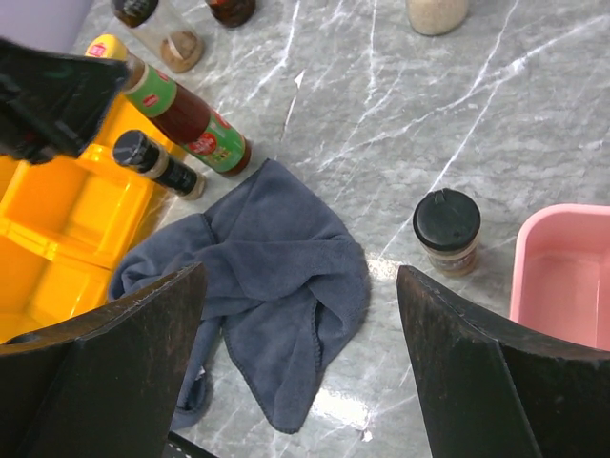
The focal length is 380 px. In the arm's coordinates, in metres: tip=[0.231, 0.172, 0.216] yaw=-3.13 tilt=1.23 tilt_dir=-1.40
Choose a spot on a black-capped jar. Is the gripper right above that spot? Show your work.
Black-capped jar: at (445, 217)
Going straight down, the gripper lands at: (402, 317)
Error right in the picture ≈ 0.051 m
Error up in the picture ≈ 0.051 m
Picture right, in the arm's axes = (cos(yaw), sin(yaw)) = (cos(-3.13), sin(-3.13)) = (-1.000, -0.012)
Picture up, in the arm's axes = (-sin(yaw), cos(yaw)) = (0.012, -1.000)
Move = error right × picture right + error up × picture up = 0.051 × (-1.000, -0.012) + 0.051 × (0.012, -1.000) = (-0.050, -0.052) m
Goal = tip + move = (0.231, 0.172) + (-0.050, -0.052) = (0.181, 0.120) m
Distance to move = √((-0.050)² + (-0.052)²) = 0.072 m
Lined up (within 0.02 m)? 0.072 ≥ 0.02, so no
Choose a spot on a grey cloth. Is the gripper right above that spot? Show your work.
Grey cloth: at (287, 298)
Going straight down, the gripper lands at: (402, 317)
Error right in the picture ≈ -0.107 m
Error up in the picture ≈ 0.020 m
Picture right, in the arm's axes = (cos(yaw), sin(yaw)) = (cos(-3.13), sin(-3.13)) = (-1.000, -0.012)
Picture up, in the arm's axes = (-sin(yaw), cos(yaw)) = (0.012, -1.000)
Move = error right × picture right + error up × picture up = -0.107 × (-1.000, -0.012) + 0.020 × (0.012, -1.000) = (0.107, -0.019) m
Goal = tip + move = (0.231, 0.172) + (0.107, -0.019) = (0.338, 0.153) m
Distance to move = √(0.107² + (-0.019)²) = 0.109 m
Lined up (within 0.02 m)? 0.109 ≥ 0.02, so no
